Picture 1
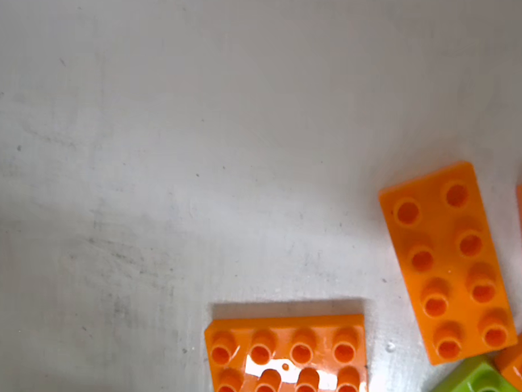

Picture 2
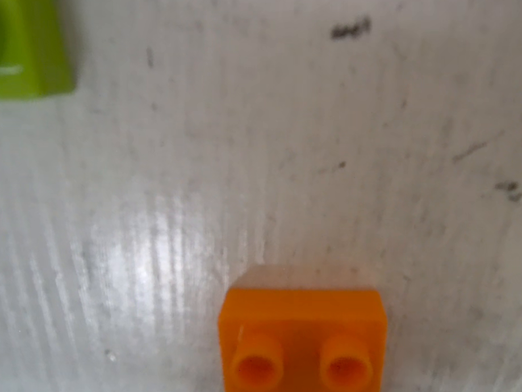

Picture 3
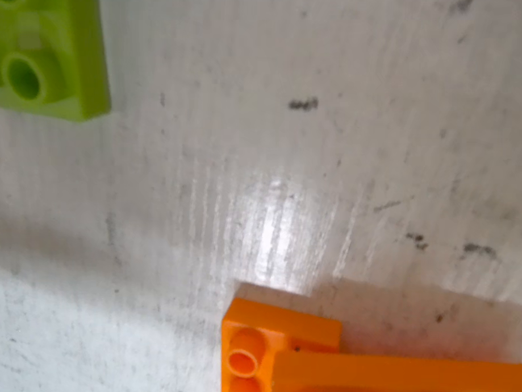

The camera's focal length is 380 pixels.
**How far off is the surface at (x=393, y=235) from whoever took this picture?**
About 9.4cm.

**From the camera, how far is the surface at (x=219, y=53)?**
Maybe 9.0cm.

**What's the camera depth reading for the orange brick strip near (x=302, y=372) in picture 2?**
Close to 7.4cm.

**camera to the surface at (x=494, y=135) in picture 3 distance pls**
About 8.1cm from the camera.

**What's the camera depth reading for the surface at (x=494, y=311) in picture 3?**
Approximately 9.4cm.

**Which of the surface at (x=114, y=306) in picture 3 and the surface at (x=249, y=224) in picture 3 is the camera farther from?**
The more distant is the surface at (x=114, y=306) in picture 3.

